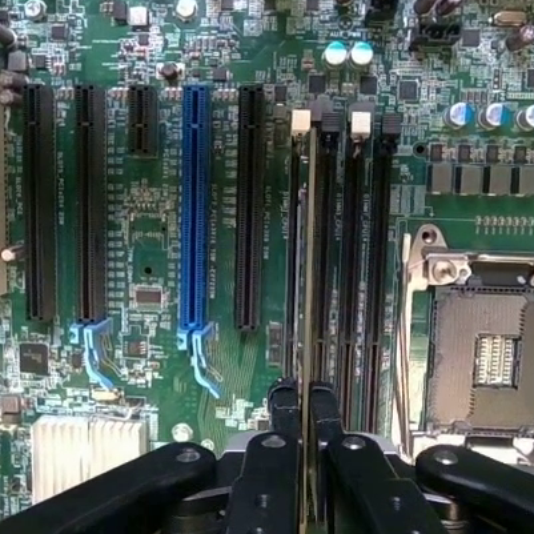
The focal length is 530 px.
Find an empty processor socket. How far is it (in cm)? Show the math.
Pixel: (494, 357)
Edges: (490, 431), (502, 291)
Size in pixels = √((502 - 490)² + (431 - 291)²) = 141 px
True size ≈ 5.5 cm
Distance from the camera = focal length · true size / size in pixels = 530 · 5.5 / 141 = 20.7 cm
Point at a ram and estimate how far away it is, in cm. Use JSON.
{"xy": [306, 253], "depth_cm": 19.7}
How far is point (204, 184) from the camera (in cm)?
19.6
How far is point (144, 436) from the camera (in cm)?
21.1
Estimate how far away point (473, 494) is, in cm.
9.3
